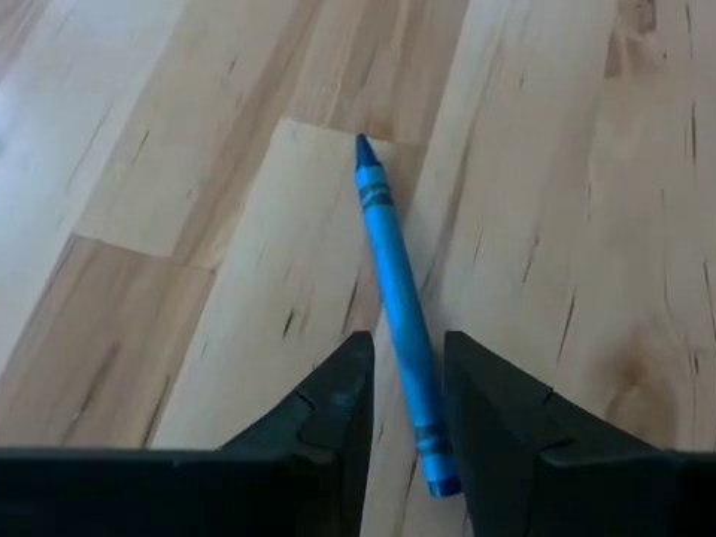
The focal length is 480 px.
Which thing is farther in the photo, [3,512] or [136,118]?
[136,118]

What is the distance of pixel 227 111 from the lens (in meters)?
0.14

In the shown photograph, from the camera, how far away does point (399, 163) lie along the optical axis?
0.443 ft

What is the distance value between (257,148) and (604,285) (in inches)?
3.98

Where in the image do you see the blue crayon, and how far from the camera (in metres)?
(393,299), 0.118 metres

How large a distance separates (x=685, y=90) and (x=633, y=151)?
0.03 m

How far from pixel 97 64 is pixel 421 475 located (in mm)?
151

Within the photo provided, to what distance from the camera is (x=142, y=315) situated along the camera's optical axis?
0.12 m

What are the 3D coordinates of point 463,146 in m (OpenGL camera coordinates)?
(0.030, 0.034, -0.136)

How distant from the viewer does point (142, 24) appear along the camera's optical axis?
0.506 feet

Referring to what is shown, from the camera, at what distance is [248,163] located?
137 millimetres

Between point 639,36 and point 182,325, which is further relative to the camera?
point 639,36

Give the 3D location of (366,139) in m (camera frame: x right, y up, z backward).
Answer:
(0.002, 0.036, -0.136)

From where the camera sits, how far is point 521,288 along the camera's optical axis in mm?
123

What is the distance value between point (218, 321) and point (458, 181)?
7.4cm

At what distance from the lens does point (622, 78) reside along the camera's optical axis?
0.460 feet

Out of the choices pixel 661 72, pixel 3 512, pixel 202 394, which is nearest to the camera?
pixel 3 512

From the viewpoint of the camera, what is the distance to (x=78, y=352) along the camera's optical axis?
0.12m
